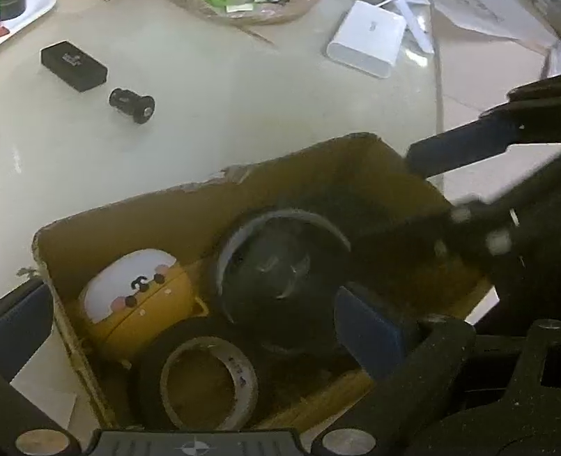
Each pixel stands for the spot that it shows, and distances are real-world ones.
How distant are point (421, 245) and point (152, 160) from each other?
276 millimetres

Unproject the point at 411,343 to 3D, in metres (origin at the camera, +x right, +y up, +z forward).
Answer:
(0.028, -0.025, 0.106)

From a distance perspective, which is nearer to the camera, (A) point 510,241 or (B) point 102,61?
(A) point 510,241

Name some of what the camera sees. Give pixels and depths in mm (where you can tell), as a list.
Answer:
- round black case (282, 263): 274 mm
- white tray (18, 19)
- black plug adapter (132, 106): 407 mm
- tape roll (202, 384): 257 mm
- small black box (74, 63): 428 mm
- cardboard box (339, 162): 352 mm

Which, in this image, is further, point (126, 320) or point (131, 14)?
point (131, 14)

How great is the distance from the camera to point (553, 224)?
13.0cm

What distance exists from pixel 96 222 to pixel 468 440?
225 mm

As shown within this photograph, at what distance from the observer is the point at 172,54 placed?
505 mm

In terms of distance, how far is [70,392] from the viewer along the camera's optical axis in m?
0.257

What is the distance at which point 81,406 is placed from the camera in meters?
0.254

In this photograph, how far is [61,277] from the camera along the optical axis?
0.255 meters

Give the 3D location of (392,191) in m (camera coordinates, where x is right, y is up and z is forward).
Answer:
(0.077, 0.024, 0.348)

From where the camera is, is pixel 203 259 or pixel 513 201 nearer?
pixel 513 201

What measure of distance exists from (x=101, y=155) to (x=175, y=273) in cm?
15.9

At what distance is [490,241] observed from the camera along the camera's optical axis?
14.7cm

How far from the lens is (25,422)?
63 mm

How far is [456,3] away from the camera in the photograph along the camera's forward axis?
4.376 ft

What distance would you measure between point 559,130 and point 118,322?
0.230 m
